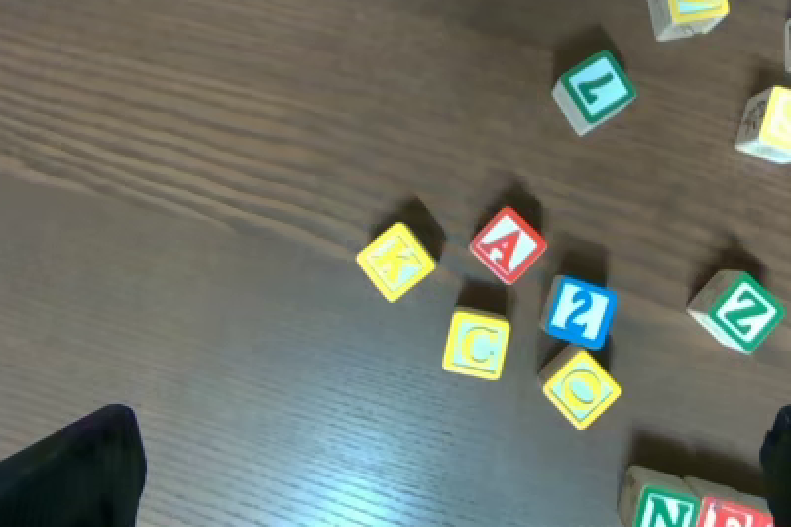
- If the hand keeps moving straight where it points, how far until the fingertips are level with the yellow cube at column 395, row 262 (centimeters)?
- ~21 cm
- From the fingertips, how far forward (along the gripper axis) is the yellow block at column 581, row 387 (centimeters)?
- ~18 cm
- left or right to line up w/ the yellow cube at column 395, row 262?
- left
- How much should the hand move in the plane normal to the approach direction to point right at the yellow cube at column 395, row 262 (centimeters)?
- left: 3 cm, down: 9 cm
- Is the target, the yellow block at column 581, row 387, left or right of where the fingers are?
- right
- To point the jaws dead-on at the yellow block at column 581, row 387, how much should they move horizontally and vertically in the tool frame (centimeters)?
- right: 7 cm, down: 15 cm
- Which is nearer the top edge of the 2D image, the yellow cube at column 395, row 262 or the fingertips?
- the yellow cube at column 395, row 262
